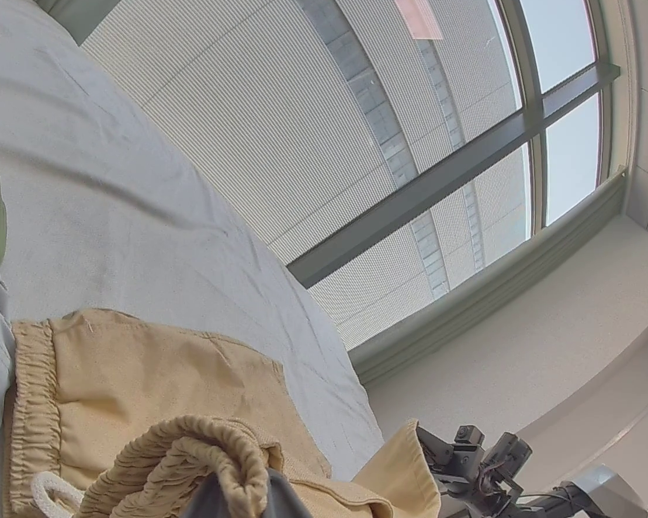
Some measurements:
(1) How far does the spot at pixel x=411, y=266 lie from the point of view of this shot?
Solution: Close to 178.8 centimetres.
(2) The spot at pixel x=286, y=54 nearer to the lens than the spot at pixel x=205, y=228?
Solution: no
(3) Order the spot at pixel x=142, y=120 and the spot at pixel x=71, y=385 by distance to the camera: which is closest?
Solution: The spot at pixel x=71, y=385 is nearer.
